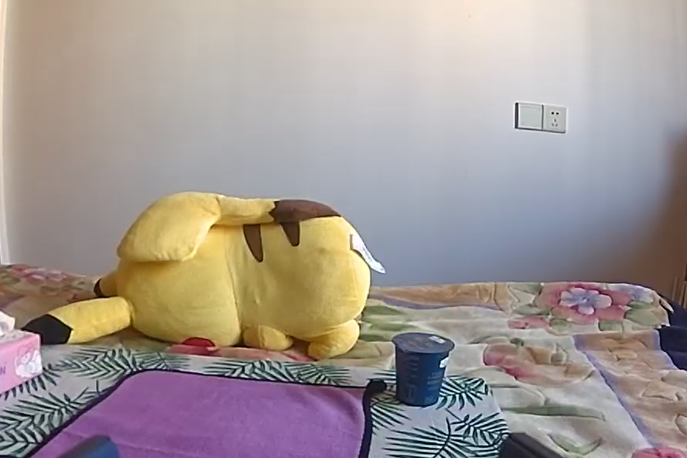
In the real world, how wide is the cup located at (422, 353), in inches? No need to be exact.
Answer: 2 inches.
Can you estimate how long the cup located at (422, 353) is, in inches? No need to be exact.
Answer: 3 inches.
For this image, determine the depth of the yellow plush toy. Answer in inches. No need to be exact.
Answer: 31 inches.
